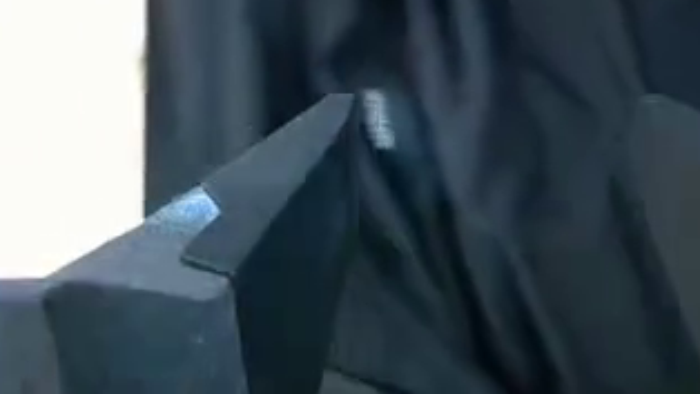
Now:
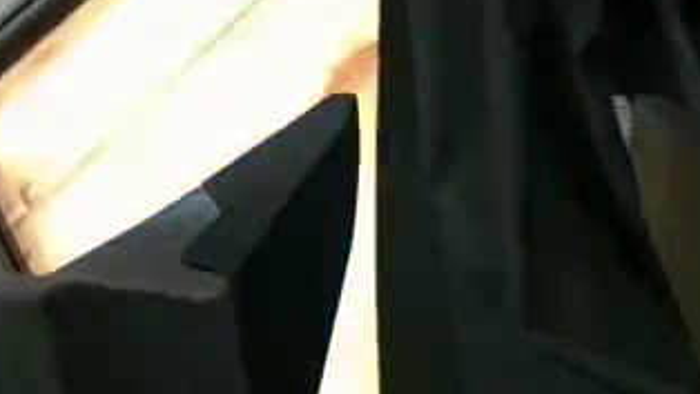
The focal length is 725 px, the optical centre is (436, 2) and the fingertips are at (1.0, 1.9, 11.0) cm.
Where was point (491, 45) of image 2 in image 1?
[240, 46]
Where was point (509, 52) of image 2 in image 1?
[256, 53]
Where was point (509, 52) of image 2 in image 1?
[256, 53]
